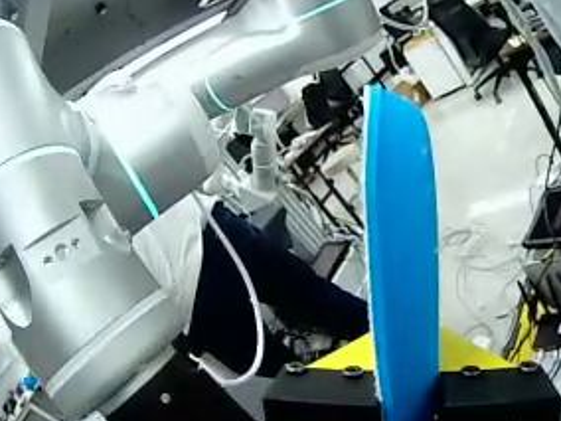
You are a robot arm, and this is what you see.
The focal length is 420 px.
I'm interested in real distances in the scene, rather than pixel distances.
how far apart the spot at (500, 123) and the spot at (396, 250)
3.00 metres
If you measured from the camera, how much farther would the spot at (338, 4) be than the spot at (431, 366)?
0.41 metres
Is it the spot at (305, 157) or the spot at (332, 159) that's farther from the camera?
the spot at (332, 159)
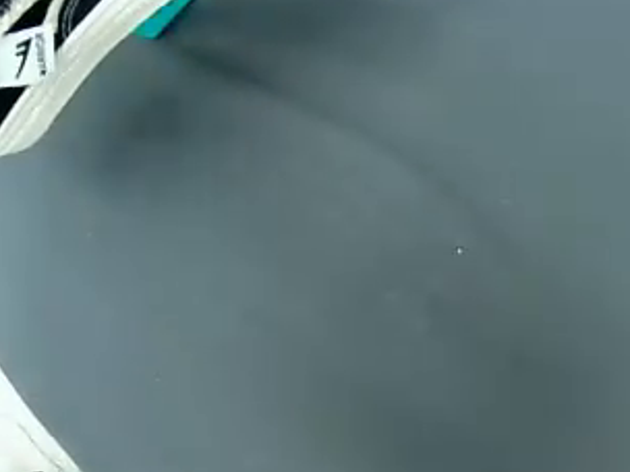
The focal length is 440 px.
how far apart the spot at (48, 42) and the spot at (295, 131)
0.19 metres
Is it the spot at (328, 222) or the spot at (7, 396) that's farther from the camera?
the spot at (7, 396)
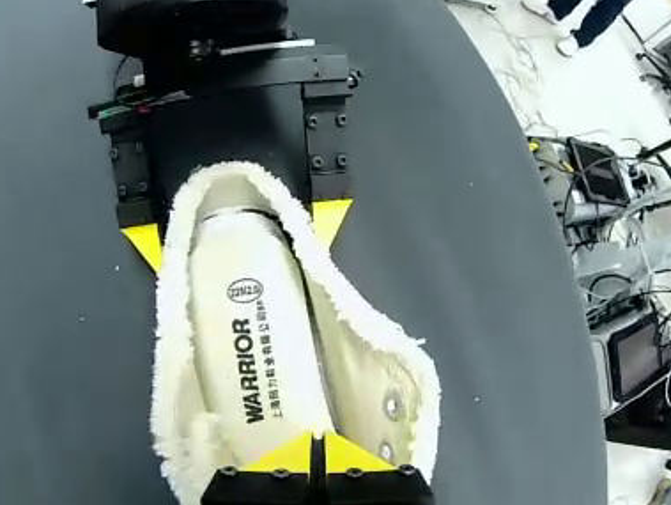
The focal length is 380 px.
how far apart the spot at (454, 153) and the spot at (349, 222)
0.10 metres
Is it the spot at (597, 80) or the spot at (349, 222) that's farther from the camera?
the spot at (597, 80)
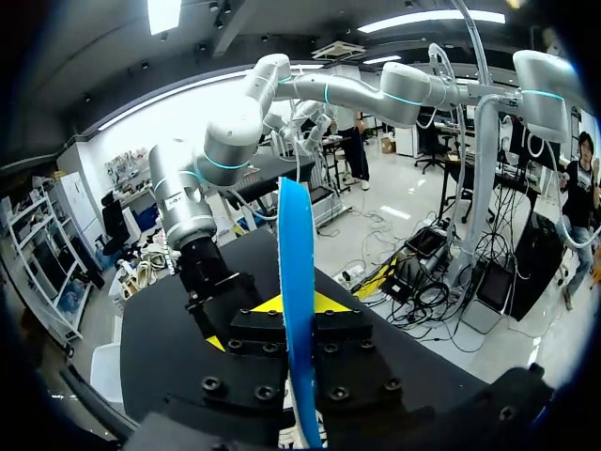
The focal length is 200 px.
how far apart the spot at (432, 359) and the spot at (174, 191)
0.56 metres
Is it the spot at (227, 72) or the spot at (432, 359) that's farther from the camera?
the spot at (227, 72)
